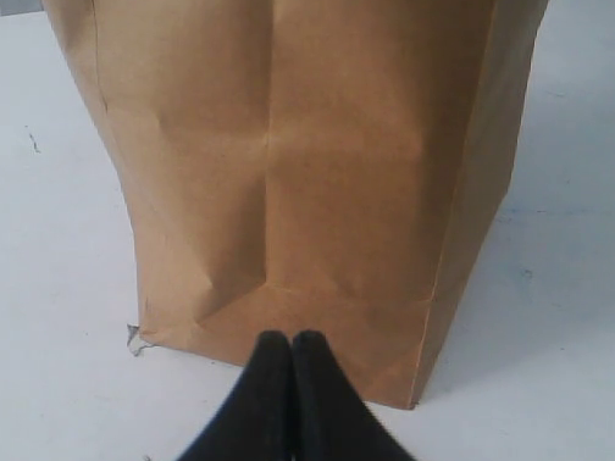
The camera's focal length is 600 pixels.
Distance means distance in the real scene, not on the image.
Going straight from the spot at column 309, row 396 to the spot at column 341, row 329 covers 0.191 meters.
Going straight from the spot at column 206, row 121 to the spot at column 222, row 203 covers 0.036 meters.
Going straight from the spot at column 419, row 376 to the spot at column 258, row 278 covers 0.087 meters.
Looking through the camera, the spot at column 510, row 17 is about 0.232 meters away.
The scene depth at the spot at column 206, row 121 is 0.244 meters.
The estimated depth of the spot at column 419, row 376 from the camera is 0.283 meters.
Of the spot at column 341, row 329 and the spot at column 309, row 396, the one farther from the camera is the spot at column 341, row 329.
